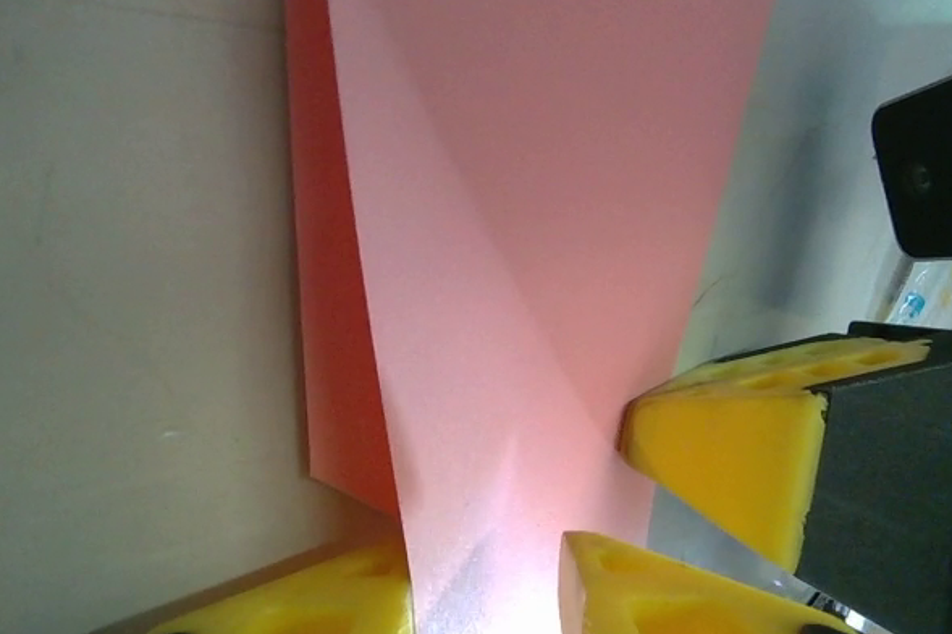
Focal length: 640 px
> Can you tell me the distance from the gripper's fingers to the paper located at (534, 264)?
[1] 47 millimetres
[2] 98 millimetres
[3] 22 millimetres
1
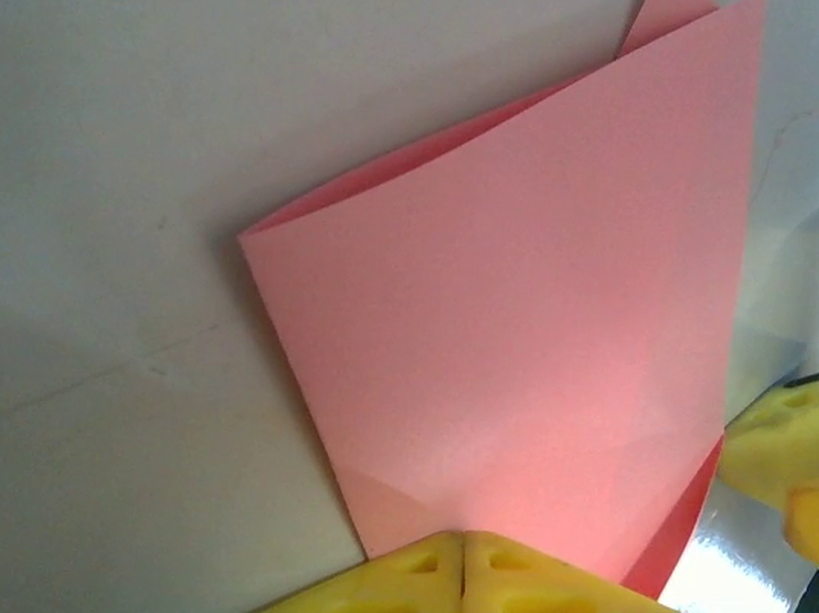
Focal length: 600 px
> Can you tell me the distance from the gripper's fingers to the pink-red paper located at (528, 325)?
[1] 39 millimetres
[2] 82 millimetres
1
